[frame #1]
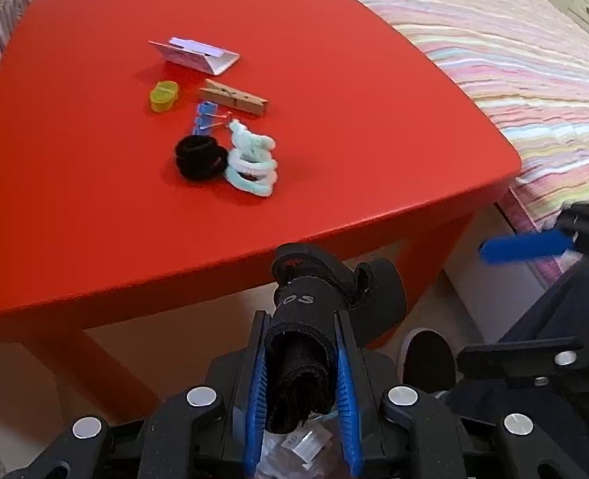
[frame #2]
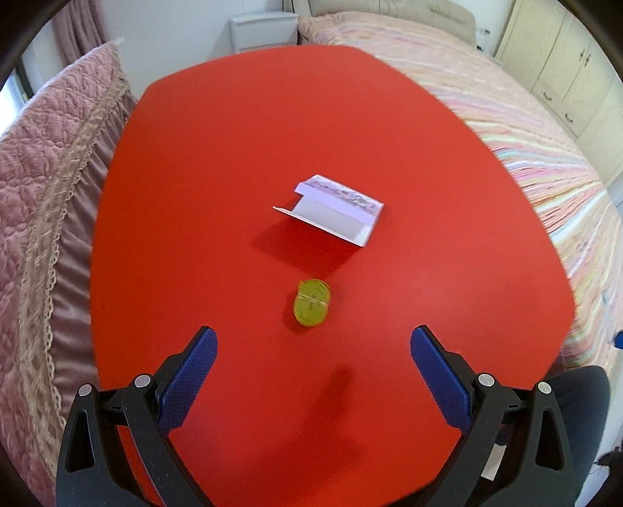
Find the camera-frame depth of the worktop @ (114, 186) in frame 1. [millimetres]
243 mm
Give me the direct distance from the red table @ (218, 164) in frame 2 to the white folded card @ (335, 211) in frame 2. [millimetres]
128 mm
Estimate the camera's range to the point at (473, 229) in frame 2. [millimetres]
196 mm
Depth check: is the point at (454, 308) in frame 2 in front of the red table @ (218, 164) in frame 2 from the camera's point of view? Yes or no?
Yes
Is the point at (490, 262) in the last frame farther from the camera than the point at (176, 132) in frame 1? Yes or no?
No
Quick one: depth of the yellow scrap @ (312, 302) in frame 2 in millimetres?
147 mm
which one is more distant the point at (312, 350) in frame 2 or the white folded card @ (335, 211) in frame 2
The white folded card @ (335, 211) in frame 2
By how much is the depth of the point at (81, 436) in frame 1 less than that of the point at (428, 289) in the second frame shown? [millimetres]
106 mm
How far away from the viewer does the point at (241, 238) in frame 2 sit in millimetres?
179 mm
